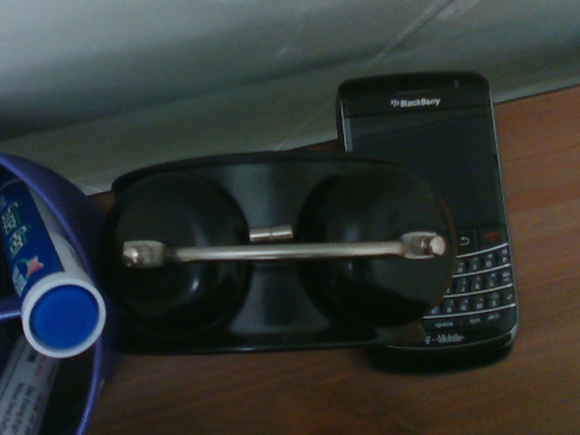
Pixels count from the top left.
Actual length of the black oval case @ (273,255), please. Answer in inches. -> Around 3.5 inches
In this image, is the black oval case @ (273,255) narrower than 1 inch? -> No
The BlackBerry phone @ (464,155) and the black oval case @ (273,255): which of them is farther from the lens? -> The BlackBerry phone
